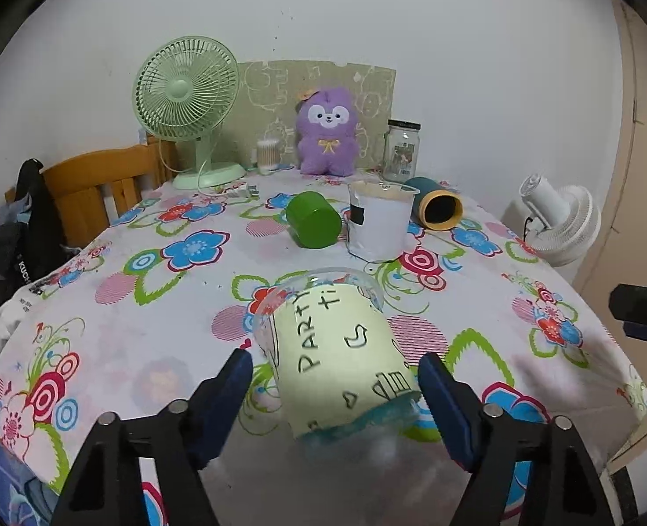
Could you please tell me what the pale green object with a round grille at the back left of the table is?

It is an electric fan.

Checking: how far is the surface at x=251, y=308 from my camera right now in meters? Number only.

0.210

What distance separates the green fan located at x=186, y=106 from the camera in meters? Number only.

0.382

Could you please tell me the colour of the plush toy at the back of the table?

Purple, with a white face

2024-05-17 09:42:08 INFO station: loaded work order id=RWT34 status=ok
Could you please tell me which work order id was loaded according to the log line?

RWT34

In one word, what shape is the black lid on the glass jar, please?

Round

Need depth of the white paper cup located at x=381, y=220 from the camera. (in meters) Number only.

0.253

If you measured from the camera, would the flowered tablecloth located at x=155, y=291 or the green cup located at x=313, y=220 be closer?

flowered tablecloth

